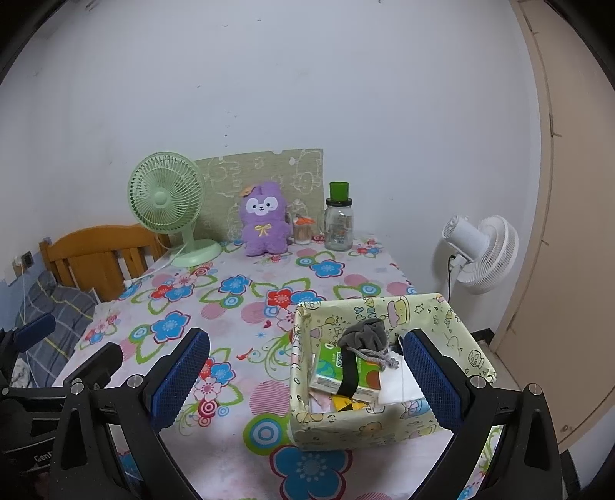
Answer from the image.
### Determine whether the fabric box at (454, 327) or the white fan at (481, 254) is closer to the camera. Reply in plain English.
Of the fabric box at (454, 327) and the white fan at (481, 254), the shallower in depth is the fabric box.

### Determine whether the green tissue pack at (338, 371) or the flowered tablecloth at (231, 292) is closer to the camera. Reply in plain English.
Of the green tissue pack at (338, 371) and the flowered tablecloth at (231, 292), the shallower in depth is the green tissue pack.

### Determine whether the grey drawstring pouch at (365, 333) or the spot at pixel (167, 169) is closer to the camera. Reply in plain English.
Of the grey drawstring pouch at (365, 333) and the spot at pixel (167, 169), the shallower in depth is the grey drawstring pouch at (365, 333).

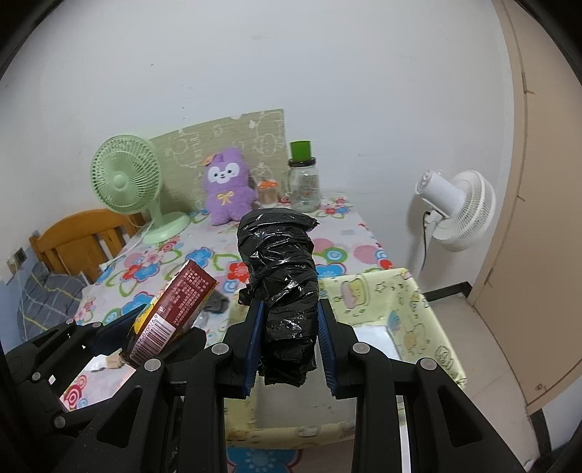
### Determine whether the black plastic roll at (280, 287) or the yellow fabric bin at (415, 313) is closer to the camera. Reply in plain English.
Of the black plastic roll at (280, 287) and the yellow fabric bin at (415, 313), the shallower in depth is the black plastic roll.

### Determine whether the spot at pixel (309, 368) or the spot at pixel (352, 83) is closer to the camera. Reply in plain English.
Of the spot at pixel (309, 368) and the spot at pixel (352, 83), the shallower in depth is the spot at pixel (309, 368).

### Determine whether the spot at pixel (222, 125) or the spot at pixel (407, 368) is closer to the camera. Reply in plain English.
Of the spot at pixel (222, 125) and the spot at pixel (407, 368), the shallower in depth is the spot at pixel (407, 368).

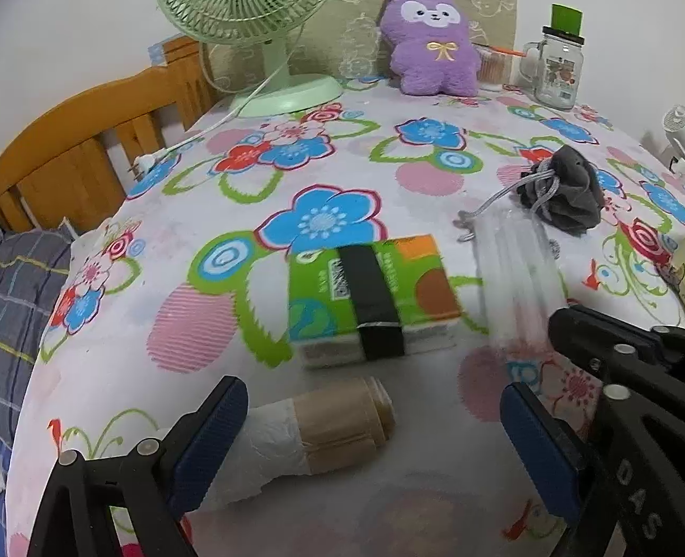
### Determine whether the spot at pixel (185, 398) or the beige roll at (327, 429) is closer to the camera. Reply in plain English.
Of the spot at pixel (185, 398) and the beige roll at (327, 429), the shallower in depth is the beige roll at (327, 429).

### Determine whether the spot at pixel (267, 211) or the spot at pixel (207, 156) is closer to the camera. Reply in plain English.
Of the spot at pixel (267, 211) and the spot at pixel (207, 156), the shallower in depth is the spot at pixel (267, 211).

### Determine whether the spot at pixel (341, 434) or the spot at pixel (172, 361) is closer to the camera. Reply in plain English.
Of the spot at pixel (341, 434) and the spot at pixel (172, 361), the shallower in depth is the spot at pixel (341, 434).

